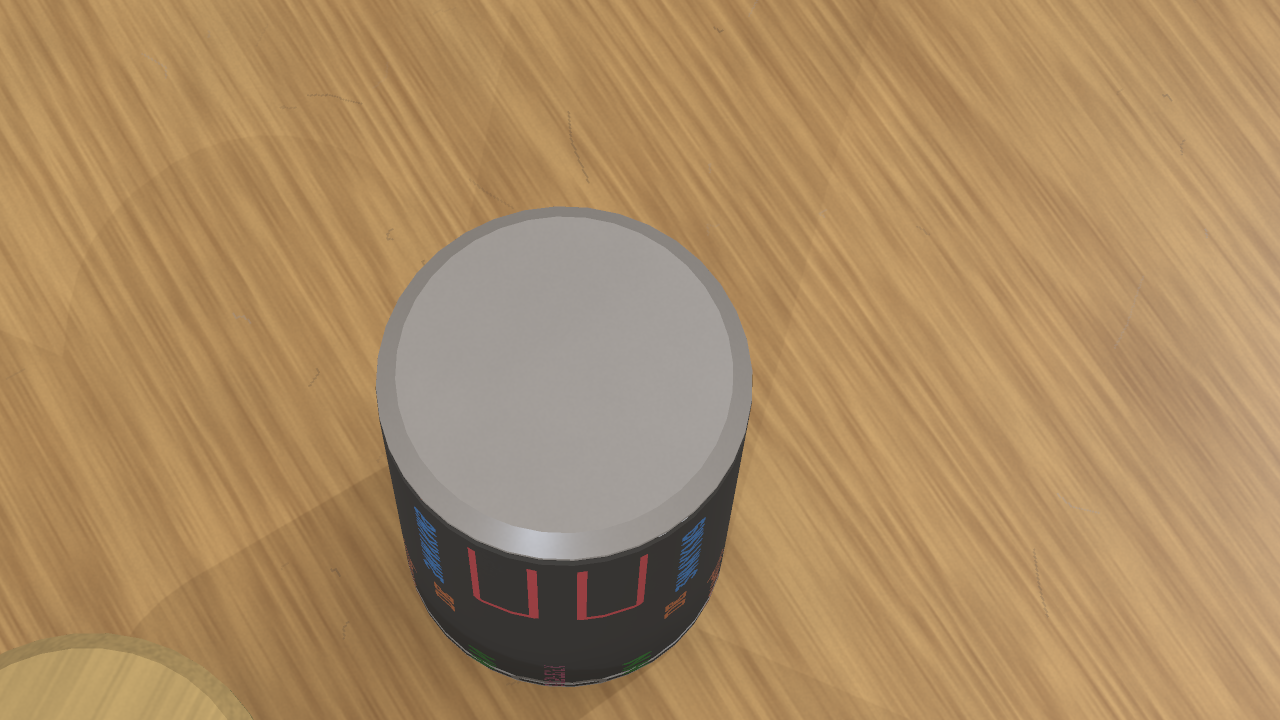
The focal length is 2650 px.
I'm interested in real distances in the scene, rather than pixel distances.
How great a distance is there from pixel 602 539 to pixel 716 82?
189mm

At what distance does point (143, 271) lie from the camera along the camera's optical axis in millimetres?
640

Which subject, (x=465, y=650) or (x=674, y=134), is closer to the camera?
(x=465, y=650)

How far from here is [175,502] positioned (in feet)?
2.03

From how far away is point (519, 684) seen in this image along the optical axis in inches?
23.85

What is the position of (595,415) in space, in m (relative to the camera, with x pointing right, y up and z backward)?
(-0.009, -0.011, -0.513)

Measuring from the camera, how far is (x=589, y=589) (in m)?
0.53

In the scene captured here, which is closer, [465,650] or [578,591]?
[578,591]

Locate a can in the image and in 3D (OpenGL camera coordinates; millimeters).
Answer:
[564, 440], at (-15, -16, -511)

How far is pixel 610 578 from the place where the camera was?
523 millimetres

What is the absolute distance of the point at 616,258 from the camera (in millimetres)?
525

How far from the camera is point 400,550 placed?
0.62 metres

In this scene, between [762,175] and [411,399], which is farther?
[762,175]

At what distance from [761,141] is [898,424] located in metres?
0.08

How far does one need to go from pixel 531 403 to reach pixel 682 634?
11.0 cm

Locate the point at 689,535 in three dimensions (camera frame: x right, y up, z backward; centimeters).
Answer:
(1.0, -3.5, -52.5)

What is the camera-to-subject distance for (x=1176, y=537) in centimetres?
62.2

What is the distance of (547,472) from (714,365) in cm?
3.9
